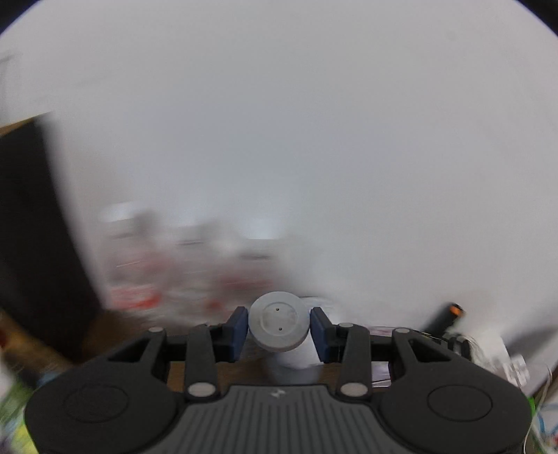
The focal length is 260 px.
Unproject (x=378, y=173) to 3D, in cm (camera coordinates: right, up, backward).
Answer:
(8.5, 6.9, -20.7)

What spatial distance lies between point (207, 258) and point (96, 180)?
155mm

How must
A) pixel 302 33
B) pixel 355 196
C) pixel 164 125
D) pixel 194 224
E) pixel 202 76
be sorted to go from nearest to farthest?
pixel 302 33, pixel 202 76, pixel 164 125, pixel 355 196, pixel 194 224

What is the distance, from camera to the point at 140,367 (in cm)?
6.1

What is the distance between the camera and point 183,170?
215mm

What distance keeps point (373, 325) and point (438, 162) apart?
269 millimetres

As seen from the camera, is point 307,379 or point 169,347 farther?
point 307,379

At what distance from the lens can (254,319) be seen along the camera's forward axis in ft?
0.464

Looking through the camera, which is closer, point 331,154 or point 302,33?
point 302,33

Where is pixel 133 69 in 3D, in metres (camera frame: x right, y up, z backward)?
(-0.120, 0.150, -0.147)

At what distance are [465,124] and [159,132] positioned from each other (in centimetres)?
26.5

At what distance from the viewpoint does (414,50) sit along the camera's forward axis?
12.8 cm

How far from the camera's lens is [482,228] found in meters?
0.233

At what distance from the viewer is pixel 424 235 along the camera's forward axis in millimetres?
250

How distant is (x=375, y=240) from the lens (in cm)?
26.1

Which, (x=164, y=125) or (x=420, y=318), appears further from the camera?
(x=420, y=318)

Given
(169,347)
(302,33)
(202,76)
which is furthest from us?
(202,76)

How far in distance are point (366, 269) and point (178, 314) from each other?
0.229 meters

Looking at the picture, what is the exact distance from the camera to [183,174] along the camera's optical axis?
8.58 inches

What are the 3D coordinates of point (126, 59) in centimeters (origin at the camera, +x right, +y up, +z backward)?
(-12.6, 15.8, -13.9)

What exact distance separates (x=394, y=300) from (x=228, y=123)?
0.299 m

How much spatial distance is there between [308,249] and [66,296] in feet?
1.128

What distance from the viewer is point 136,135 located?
0.621 ft
